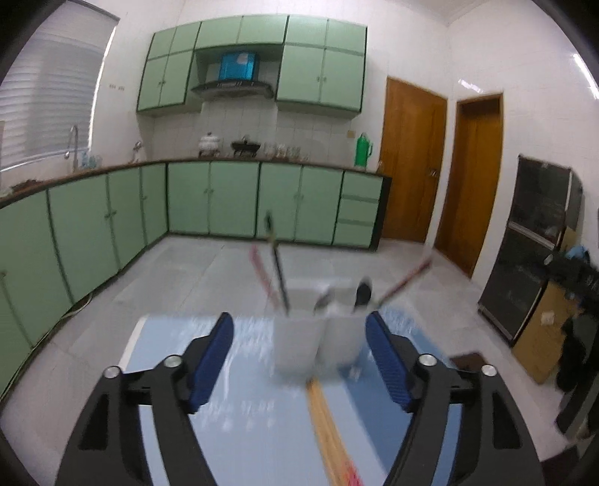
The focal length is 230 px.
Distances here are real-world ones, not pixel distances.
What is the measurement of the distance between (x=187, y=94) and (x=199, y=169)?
2.772ft

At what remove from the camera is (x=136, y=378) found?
60 mm

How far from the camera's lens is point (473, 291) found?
1666mm

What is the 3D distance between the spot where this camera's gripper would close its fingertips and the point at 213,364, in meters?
0.062

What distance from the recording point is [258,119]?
215.3 cm

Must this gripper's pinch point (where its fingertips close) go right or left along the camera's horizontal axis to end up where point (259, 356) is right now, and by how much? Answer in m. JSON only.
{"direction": "left", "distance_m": 0.065}

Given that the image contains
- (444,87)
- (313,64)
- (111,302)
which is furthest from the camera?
(444,87)

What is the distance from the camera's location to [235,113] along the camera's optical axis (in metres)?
2.113

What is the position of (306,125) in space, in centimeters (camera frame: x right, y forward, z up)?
(7.9, 219.9, 138.5)

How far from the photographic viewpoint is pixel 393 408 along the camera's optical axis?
10.30 inches

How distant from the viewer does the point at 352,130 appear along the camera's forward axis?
7.282ft

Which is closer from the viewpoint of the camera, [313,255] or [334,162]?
[313,255]

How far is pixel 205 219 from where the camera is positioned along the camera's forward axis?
2.054 metres

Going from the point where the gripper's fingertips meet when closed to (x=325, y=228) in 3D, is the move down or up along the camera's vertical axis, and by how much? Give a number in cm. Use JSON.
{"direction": "up", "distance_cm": 27.2}

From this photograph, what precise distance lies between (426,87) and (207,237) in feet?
10.223

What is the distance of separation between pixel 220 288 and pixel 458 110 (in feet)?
10.596

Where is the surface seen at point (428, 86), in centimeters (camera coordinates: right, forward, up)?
(160.0, 192.3, 208.2)

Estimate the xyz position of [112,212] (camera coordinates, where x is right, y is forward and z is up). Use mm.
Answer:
(-1262, 1150, 282)

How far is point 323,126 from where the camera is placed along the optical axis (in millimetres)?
2205

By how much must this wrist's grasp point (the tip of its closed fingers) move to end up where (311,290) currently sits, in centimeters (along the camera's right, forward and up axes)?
(1.7, 20.1, -1.8)

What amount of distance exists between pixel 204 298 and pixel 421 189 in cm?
264.4

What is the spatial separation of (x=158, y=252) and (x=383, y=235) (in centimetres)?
249.8

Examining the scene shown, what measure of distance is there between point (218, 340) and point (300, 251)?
1.973m

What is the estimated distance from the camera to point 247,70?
5.514 ft

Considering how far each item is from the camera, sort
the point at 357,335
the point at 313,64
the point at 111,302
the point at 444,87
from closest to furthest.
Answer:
1. the point at 357,335
2. the point at 111,302
3. the point at 313,64
4. the point at 444,87

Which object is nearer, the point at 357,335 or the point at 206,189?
the point at 357,335

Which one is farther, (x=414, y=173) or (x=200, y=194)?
(x=414, y=173)
